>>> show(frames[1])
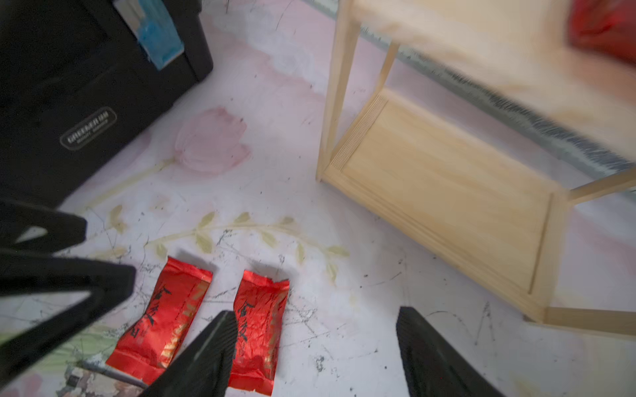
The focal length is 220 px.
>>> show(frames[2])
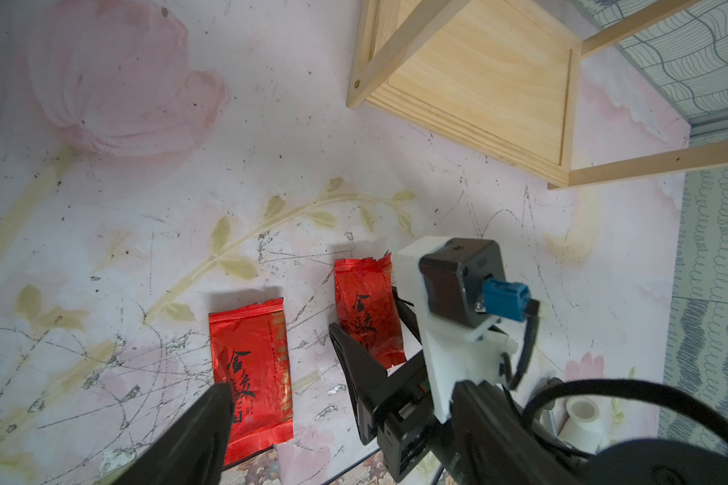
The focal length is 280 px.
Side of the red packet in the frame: left.
